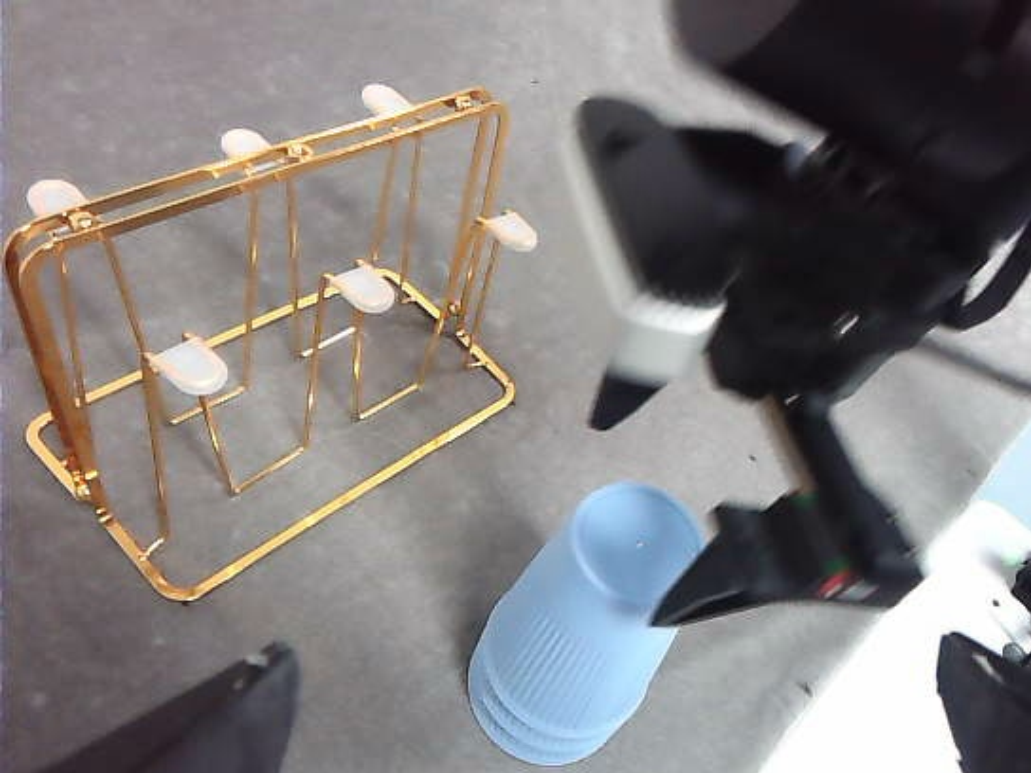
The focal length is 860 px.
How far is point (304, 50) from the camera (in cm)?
67.8
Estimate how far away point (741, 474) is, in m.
0.577
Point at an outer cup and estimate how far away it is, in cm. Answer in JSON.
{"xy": [571, 652], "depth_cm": 34.9}
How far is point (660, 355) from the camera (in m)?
0.211
